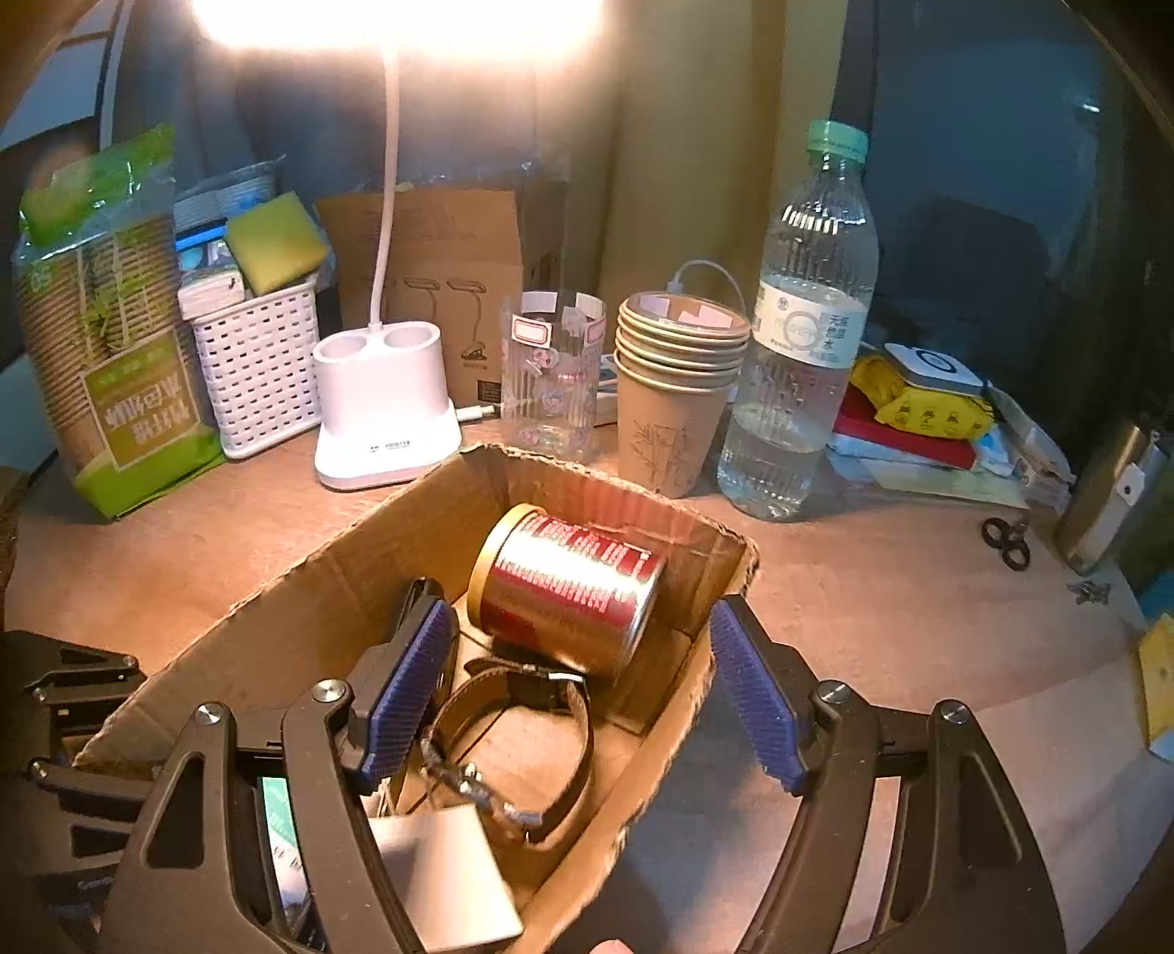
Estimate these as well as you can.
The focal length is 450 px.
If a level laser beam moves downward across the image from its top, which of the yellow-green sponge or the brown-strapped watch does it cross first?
The yellow-green sponge.
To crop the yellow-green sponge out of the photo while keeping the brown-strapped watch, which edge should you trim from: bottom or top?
Top.
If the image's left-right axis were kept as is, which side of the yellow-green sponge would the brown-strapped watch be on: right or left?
Right.
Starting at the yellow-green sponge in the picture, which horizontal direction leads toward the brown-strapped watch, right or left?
Right.
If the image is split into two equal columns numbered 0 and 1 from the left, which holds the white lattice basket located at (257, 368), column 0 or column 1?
Column 0.
